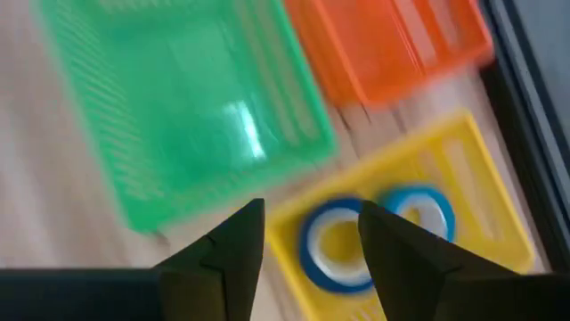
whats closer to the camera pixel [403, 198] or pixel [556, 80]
That would be pixel [403, 198].
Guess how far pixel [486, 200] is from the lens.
It's 19.9 cm away.
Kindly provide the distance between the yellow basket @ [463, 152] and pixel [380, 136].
I get 6.0 cm.
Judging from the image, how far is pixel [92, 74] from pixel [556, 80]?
About 38.5 cm.
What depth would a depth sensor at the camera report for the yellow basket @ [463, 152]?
Approximately 20.0 cm.
